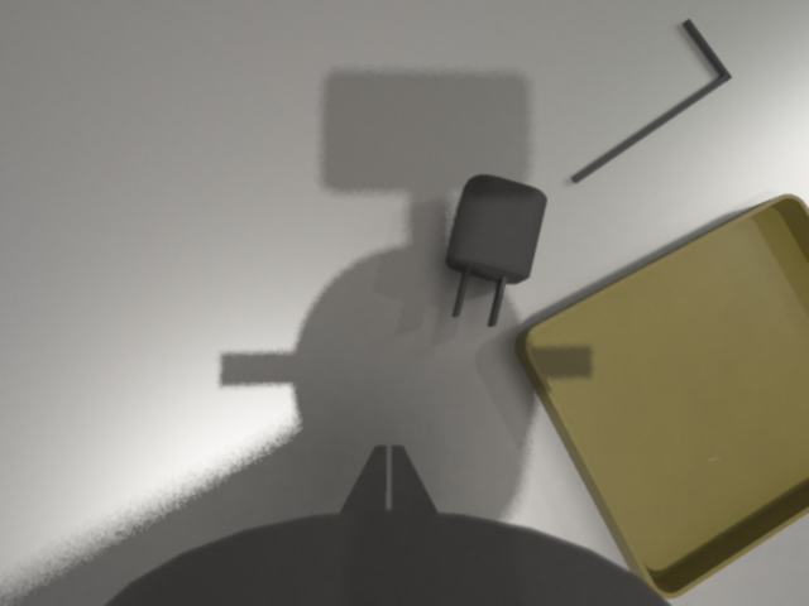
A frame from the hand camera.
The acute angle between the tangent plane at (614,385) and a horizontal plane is 0 deg.
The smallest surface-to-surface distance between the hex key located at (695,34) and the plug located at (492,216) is 2.2 centimetres.
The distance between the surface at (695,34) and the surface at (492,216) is 12.4 centimetres.
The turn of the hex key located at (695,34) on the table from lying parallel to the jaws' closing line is 35 deg.
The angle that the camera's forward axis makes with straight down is 9 deg.
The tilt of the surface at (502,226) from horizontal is 0 deg.
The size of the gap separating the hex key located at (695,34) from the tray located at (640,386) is 3.9 centimetres.
